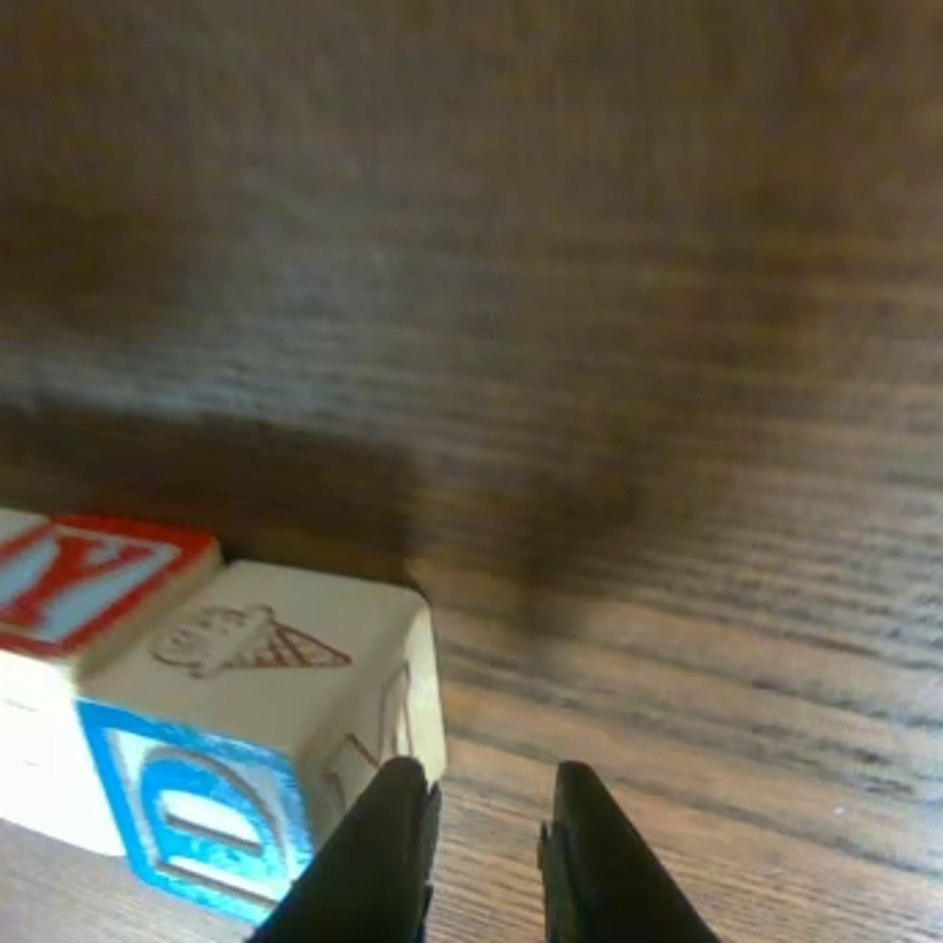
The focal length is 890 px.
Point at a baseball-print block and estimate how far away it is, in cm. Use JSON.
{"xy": [257, 704], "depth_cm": 9.2}
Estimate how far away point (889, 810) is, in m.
0.100
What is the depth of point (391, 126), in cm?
9.0
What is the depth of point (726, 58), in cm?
7.5
